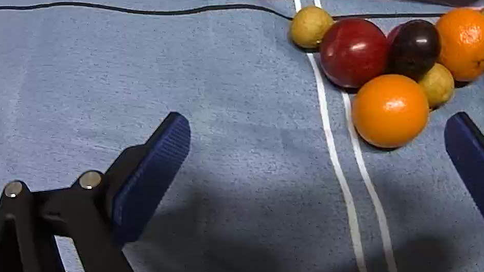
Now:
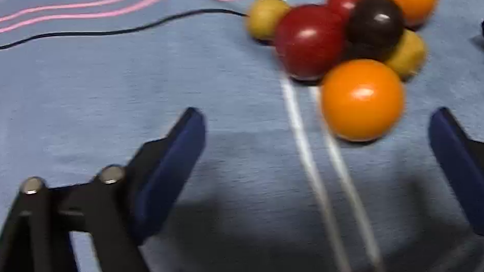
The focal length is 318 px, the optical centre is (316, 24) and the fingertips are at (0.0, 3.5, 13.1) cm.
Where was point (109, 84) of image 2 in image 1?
[140, 64]
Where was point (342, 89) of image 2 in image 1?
[377, 99]
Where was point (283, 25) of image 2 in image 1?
[334, 36]
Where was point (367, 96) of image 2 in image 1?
[399, 108]
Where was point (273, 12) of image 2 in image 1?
[317, 20]
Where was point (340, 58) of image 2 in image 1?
[380, 72]
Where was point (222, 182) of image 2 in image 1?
[254, 173]
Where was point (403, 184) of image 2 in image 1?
[416, 190]
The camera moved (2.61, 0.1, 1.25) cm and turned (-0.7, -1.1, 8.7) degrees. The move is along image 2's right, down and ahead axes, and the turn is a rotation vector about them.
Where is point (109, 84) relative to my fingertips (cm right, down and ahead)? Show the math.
Same point in image 1: (140, 64)
Lens distortion: too large to triangulate
Estimated depth: about 15.5 cm
Right of the camera: about -12.1 cm
Down from the camera: about 3.5 cm
Offset = (right, down, depth) - fingertips = (-12.1, 3.5, 15.5) - (0.0, 3.5, 13.1) = (-12.1, 0.0, 2.4) cm
Would closing now pinch that exact spot? no
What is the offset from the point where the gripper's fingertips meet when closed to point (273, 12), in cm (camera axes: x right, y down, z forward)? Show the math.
Same point in image 1: (317, 20)
Lens distortion: small
Corrected for the turn = (317, 20) rotated by (0.7, 1.1, -8.7) degrees = (322, 16)
Disparity in x = 322 - 273 = 49 px
Pixels from centre = 322 - 316 = 6 px
Depth = (focal length * move right - pixels from centre * move ahead) / disparity = (318 * 2.61 - 6 * 1.25) / 49 = (829.98 - 7.5) / 49 = 822.48 / 49 = 16.8 cm
Right of the camera = (x - centre x) * depth / focal length = (273 - 316) * 16.8 / 318 = -2.3 cm
Down from the camera = (y - centre y) * depth / focal length = (12 - 24) * 16.8 / 318 = -0.6 cm
Offset = (right, down, depth) - fingertips = (-2.3, -0.6, 16.8) - (0.0, 3.5, 13.1) = (-2.3, -4.1, 3.7) cm
Would closing now pinch that exact spot? no
